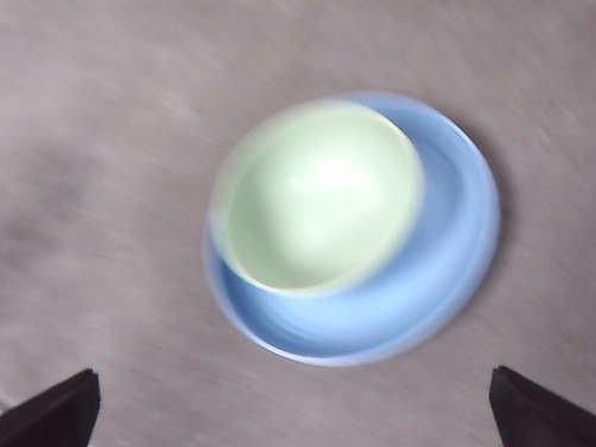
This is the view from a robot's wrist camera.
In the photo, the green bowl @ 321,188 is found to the right of the gripper.
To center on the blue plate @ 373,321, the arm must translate right.
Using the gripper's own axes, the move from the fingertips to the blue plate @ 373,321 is 5.2 cm to the right, 9.5 cm down and 21.0 cm forward.
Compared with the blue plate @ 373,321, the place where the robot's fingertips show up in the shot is lower.
